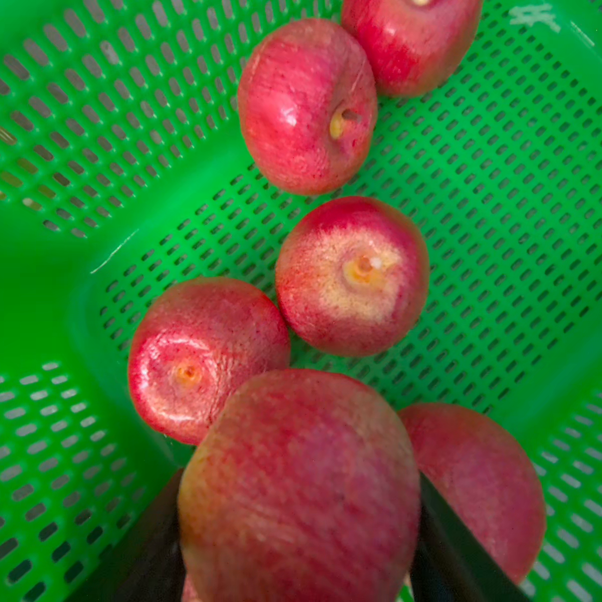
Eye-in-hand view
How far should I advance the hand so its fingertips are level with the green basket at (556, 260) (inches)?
Roughly 4.0 inches ahead of the tips.
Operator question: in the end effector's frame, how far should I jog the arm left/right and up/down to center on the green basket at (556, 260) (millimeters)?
Move the gripper 132 millimeters to the right and 24 millimeters up.
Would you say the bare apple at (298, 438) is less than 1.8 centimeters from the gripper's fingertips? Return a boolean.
False
